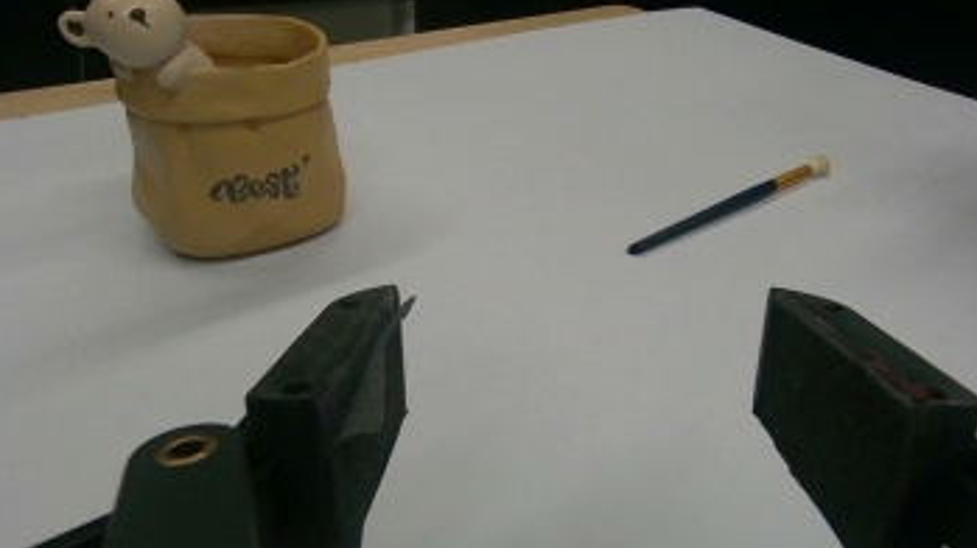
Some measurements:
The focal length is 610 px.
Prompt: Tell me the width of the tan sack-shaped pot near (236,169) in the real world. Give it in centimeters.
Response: Roughly 7.2 cm

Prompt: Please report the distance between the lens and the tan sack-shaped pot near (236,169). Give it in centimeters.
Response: Roughly 22.8 cm

